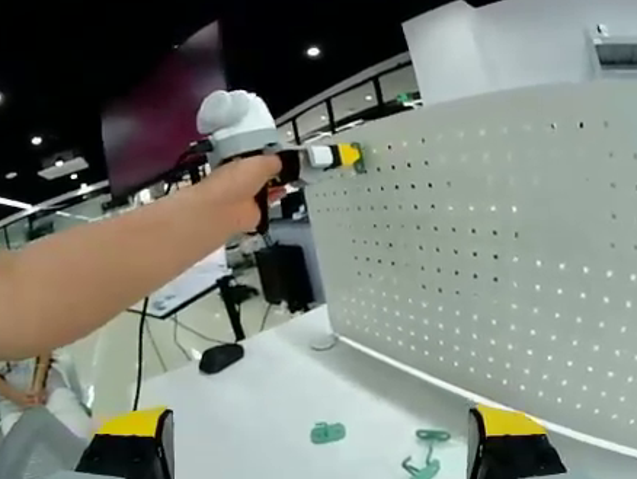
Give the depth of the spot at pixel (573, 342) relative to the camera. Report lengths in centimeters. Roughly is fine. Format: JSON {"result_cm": 22}
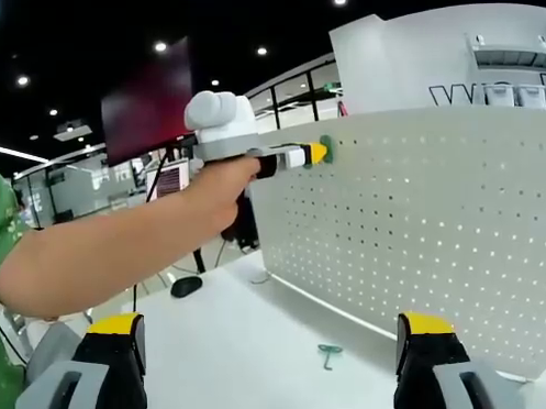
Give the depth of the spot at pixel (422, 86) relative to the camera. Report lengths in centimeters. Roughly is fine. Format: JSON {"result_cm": 191}
